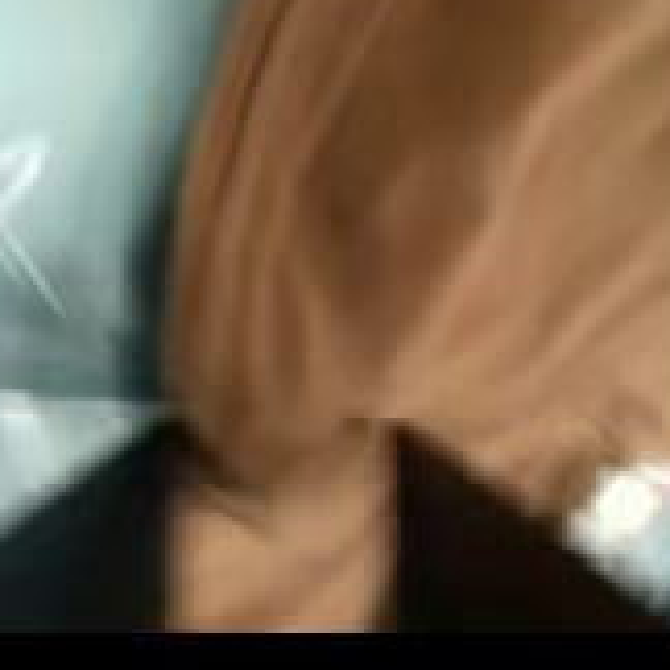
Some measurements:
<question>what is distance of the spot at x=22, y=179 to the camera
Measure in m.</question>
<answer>I'd say 0.128 m.</answer>
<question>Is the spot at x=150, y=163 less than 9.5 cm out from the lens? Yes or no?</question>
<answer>No</answer>
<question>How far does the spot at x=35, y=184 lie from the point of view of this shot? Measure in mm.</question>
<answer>It's roughly 131 mm from the lens.</answer>
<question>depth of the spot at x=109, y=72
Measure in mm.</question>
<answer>Roughly 125 mm.</answer>
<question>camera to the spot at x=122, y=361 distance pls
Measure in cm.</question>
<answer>Looks like 16.6 cm.</answer>
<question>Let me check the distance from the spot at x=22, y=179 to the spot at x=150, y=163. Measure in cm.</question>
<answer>I get 2.0 cm.</answer>
